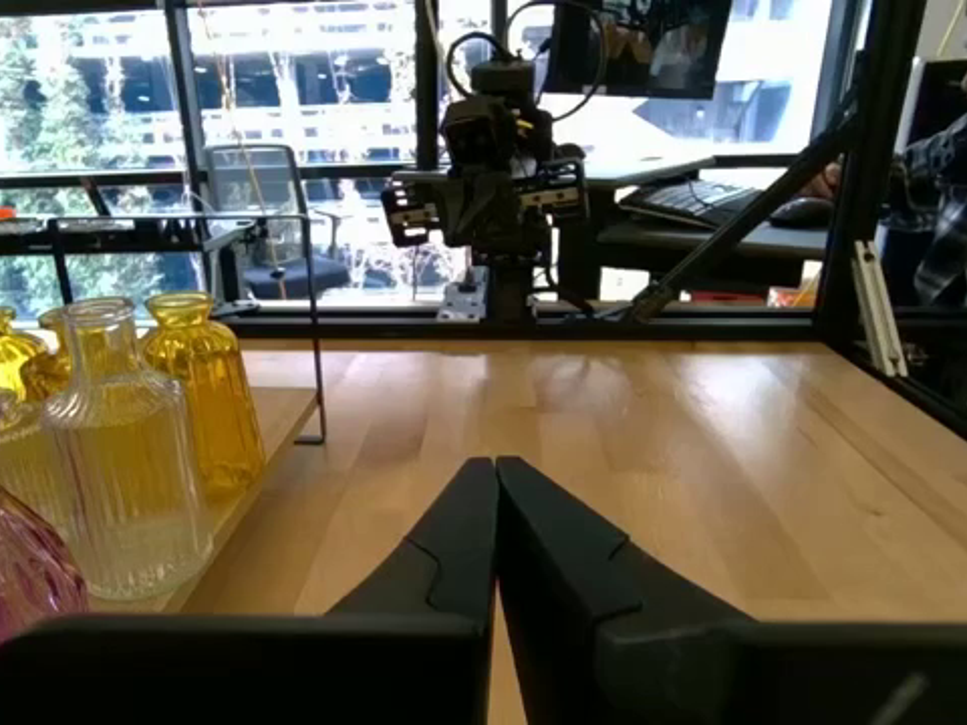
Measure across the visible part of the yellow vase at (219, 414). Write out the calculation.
Actual size ≈ 11.3 cm
Opposite edges: (167, 294), (250, 484)
Size in the image = √((250 − 167)² + (484 − 294)²) = 207 px
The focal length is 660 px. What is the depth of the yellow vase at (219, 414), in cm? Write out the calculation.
Distance from the camera = focal length × actual size / size in the image = 660 × 11.3 / 207 = 36.0 cm
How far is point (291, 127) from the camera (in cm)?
268.3
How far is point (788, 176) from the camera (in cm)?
66.1
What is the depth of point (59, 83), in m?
2.598
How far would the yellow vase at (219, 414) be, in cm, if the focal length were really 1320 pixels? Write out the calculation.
Distance from the camera = focal length × actual size / size in the image = 1320 × 11.3 / 207 = 72.1 cm
